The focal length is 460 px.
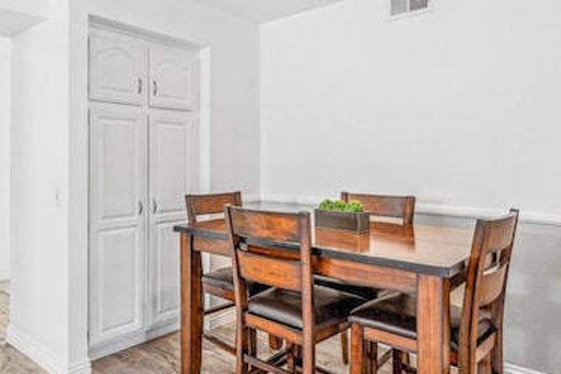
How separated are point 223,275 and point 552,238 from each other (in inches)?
69.2

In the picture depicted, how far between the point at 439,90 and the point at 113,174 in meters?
2.12

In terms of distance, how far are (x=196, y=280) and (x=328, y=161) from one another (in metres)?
1.52

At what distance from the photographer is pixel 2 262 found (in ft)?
14.4

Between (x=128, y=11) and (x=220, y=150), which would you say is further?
(x=220, y=150)

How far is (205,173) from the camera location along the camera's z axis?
3426mm

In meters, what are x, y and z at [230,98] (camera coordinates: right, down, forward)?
(-0.40, -0.71, 3.58)

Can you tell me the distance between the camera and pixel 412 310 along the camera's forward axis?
1989mm

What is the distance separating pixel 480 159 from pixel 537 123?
0.34m

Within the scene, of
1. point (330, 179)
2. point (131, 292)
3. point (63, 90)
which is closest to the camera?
point (63, 90)

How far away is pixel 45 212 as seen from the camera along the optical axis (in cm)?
258

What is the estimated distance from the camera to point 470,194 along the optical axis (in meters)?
2.92

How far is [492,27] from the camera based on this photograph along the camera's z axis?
279cm

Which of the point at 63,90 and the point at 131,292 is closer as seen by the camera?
the point at 63,90

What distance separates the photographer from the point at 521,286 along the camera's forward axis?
2793 millimetres

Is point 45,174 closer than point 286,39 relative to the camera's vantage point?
Yes

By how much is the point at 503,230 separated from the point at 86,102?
2.13 metres

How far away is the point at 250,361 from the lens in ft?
6.80

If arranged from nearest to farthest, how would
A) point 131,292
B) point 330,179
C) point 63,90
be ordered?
1. point 63,90
2. point 131,292
3. point 330,179

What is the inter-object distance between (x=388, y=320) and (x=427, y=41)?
6.24 feet

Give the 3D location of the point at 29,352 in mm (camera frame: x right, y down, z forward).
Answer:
(-1563, 1029, 2720)

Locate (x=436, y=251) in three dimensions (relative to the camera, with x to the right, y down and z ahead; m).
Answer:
(0.58, 0.24, 1.88)

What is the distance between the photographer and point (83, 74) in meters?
2.45
